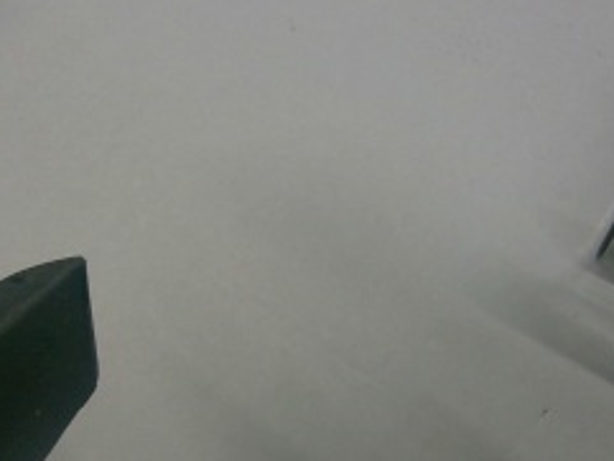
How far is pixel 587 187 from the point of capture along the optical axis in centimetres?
16.2

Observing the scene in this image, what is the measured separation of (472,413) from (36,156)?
0.544ft

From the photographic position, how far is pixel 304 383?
137 millimetres

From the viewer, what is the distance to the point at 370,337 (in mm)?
143

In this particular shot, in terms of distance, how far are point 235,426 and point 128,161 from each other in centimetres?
10.1

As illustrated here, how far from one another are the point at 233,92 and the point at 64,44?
0.087m

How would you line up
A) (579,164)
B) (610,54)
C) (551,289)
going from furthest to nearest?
(610,54), (579,164), (551,289)

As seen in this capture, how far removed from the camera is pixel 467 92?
18.9 cm

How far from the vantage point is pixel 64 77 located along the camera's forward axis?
0.221 metres

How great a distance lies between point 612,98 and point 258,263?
0.416 ft

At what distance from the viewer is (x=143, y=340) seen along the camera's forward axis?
0.492 feet

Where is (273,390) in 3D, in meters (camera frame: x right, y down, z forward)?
(-0.008, 0.040, 0.137)

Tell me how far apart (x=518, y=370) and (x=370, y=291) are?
0.042 metres

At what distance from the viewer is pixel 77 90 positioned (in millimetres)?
216

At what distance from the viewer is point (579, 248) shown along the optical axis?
0.150 m

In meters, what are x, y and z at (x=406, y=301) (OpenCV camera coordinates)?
(0.026, 0.019, 0.147)

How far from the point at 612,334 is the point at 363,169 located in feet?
0.274

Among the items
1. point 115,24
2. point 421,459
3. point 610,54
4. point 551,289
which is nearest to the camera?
point 421,459

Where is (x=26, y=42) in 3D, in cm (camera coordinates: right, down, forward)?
(-12.1, -8.2, 24.0)

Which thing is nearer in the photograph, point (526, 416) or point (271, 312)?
point (526, 416)

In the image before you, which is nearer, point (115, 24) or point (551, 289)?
point (551, 289)

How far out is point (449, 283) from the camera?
14.9cm
